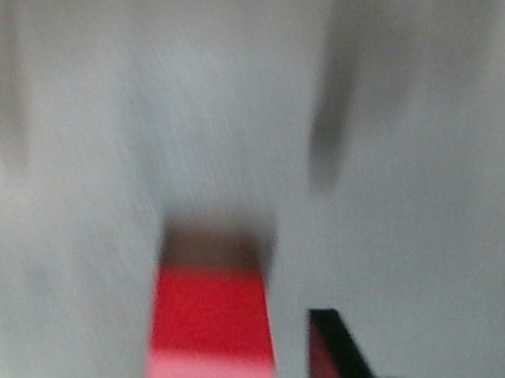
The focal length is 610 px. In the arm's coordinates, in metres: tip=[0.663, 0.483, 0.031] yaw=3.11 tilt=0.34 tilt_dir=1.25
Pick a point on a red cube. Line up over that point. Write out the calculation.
Red cube: pixel (211, 341)
Going straight down, the gripper lands at: (154, 227)
Offset right in the picture: about 0.020 m
Offset up in the picture: about -0.012 m
Picture right, in the arm's axes = (cos(yaw), sin(yaw)) = (cos(3.11), sin(3.11)) = (-1.000, 0.032)
Picture up, in the arm's axes = (-sin(yaw), cos(yaw)) = (-0.032, -1.000)
Move = offset right * picture right + offset up * picture up = 0.020 * (-1.000, 0.032) + (-0.012) * (-0.032, -1.000) = (-0.020, 0.013) m
Goal = tip + move = (0.663, 0.483) + (-0.020, 0.013) = (0.643, 0.496) m
Distance to move = sqrt((-0.020)^2 + 0.013^2) = 0.024 m
Lined up already (within 0.02 m)? 0.024 >= 0.02, so no
